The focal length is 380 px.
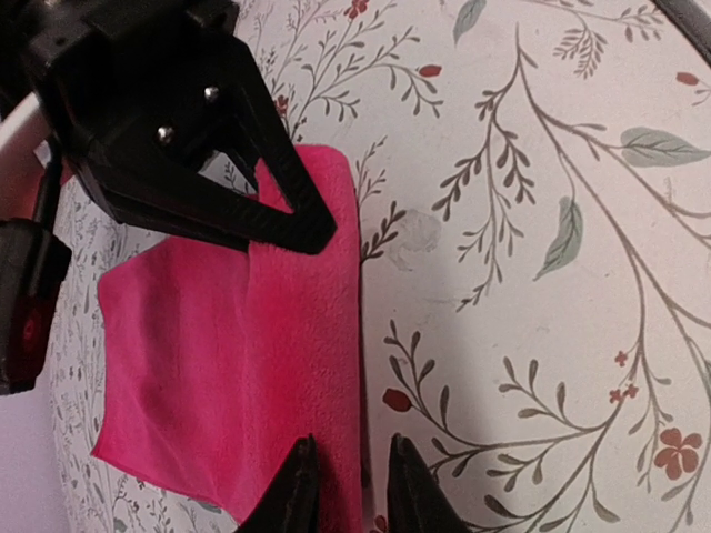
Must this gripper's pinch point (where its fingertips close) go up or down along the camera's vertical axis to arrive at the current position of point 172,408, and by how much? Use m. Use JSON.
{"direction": "down", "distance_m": 0.030}

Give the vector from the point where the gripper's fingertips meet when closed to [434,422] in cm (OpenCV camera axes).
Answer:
(2.7, 0.2, 2.4)

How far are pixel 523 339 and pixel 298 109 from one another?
0.509 feet

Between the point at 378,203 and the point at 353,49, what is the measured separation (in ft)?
0.299

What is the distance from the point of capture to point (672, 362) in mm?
79

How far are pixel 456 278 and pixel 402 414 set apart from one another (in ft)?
0.167

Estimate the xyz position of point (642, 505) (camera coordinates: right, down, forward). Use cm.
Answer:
(8.6, 7.2, 7.3)

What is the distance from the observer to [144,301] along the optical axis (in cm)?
21.2

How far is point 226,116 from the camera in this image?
0.125 metres

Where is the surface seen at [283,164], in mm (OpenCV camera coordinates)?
(-24, -33, 126)

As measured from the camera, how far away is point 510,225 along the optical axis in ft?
0.382

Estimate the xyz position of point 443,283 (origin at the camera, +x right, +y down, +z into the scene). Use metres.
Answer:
(0.031, 0.008, 0.126)

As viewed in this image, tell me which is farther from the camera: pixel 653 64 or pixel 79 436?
pixel 79 436

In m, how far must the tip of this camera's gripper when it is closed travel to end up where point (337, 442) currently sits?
0.021

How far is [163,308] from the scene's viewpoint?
0.664 ft

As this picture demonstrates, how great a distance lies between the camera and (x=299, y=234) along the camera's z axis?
12.6cm

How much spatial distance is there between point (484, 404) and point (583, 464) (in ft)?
0.125

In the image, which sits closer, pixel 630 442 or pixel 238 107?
pixel 630 442

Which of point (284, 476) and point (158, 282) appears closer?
point (284, 476)

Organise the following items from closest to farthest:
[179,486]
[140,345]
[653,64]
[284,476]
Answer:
[284,476], [653,64], [179,486], [140,345]

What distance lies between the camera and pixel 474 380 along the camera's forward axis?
0.372ft

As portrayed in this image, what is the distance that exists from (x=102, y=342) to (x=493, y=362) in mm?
329

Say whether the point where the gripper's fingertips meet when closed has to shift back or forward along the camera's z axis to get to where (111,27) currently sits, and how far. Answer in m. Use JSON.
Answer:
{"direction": "back", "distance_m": 0.020}

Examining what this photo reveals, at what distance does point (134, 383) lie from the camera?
0.673 ft

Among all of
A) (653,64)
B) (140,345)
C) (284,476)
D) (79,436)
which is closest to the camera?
(284,476)

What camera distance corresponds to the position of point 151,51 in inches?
3.64

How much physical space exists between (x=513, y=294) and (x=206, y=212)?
0.100 metres
